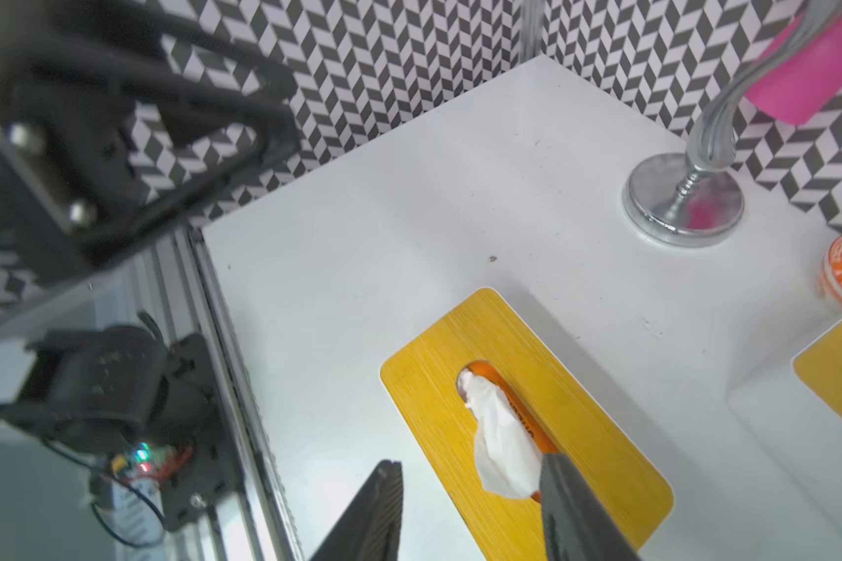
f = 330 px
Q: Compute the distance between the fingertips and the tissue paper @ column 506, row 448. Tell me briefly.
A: Distance from the fingertips to the tissue paper: 14 cm.
